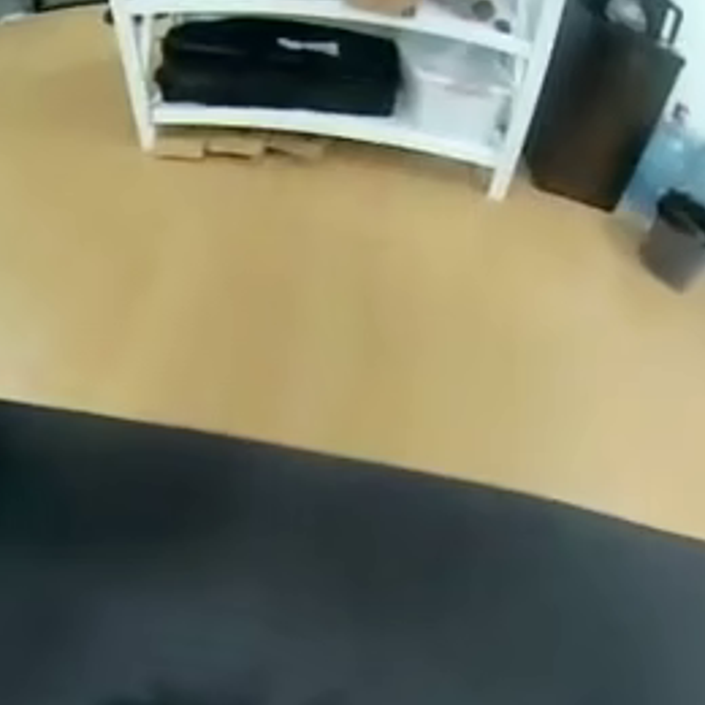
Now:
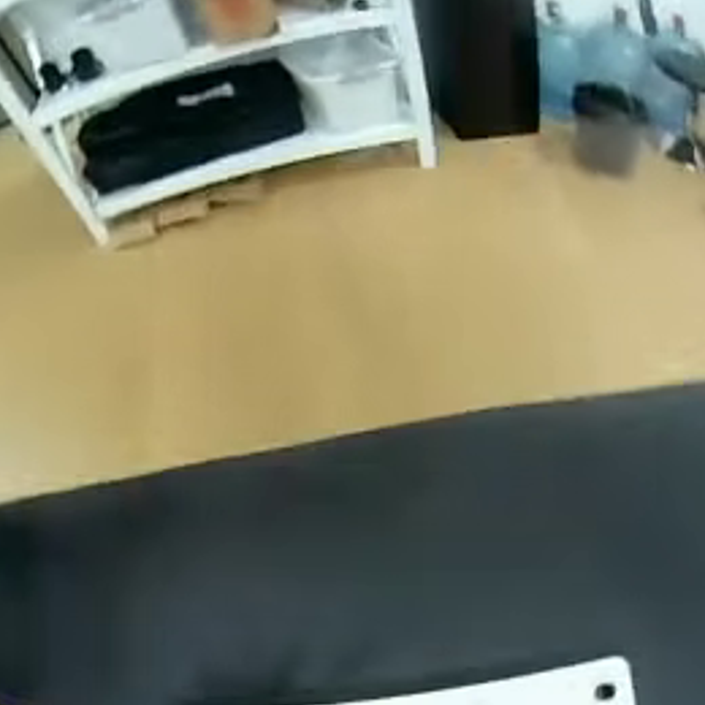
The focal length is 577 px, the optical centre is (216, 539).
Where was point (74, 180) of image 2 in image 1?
[143, 75]
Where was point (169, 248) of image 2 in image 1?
[210, 176]
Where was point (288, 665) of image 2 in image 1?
[250, 700]
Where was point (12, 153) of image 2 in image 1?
[91, 29]
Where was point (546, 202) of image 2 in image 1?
[594, 279]
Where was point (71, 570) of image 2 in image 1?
[30, 506]
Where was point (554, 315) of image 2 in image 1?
[562, 388]
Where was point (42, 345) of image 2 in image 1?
[46, 226]
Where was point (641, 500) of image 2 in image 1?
[643, 643]
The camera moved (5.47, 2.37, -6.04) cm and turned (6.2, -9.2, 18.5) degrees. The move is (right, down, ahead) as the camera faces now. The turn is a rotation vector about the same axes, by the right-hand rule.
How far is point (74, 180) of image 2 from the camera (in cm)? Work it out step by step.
Same point in image 1: (143, 75)
Lens distortion: too large to triangulate
Depth ≈ 157.4 cm
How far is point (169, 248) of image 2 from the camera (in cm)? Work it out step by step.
Same point in image 1: (210, 176)
Lens distortion: too large to triangulate
Depth ≈ 168.7 cm
